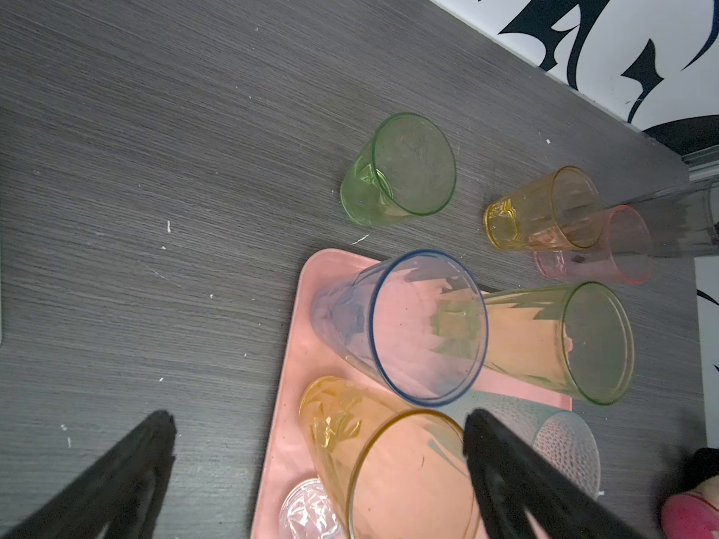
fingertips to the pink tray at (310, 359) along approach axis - 15.7 cm.
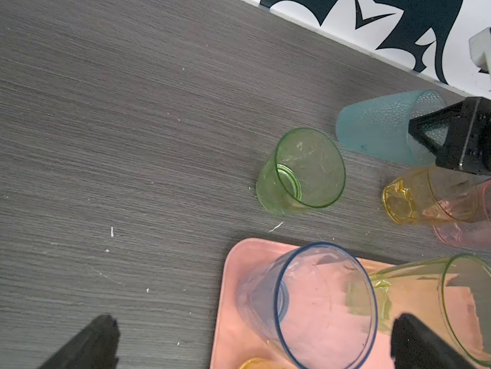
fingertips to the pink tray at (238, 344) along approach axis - 13.2 cm.
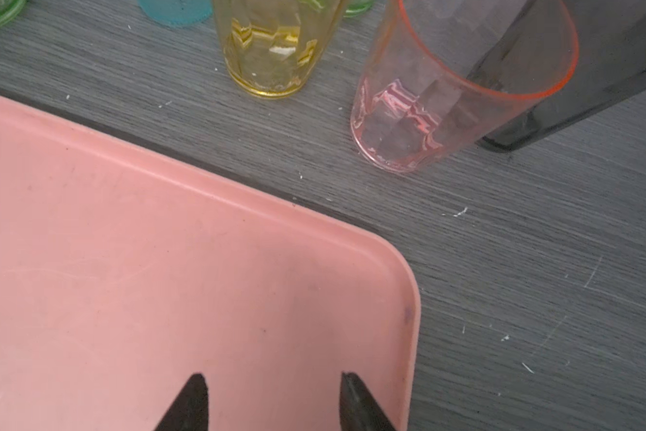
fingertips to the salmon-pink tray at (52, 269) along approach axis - 7.5 cm.
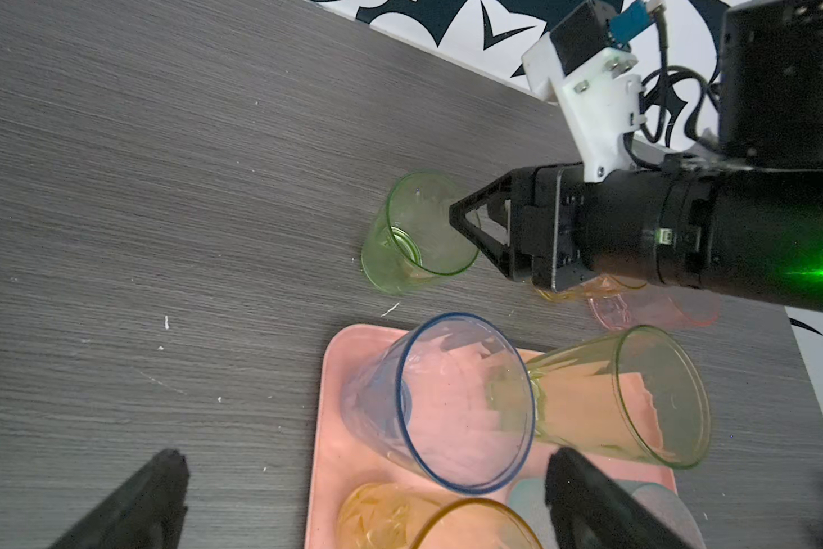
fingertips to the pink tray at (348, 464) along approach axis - 13.5 cm.
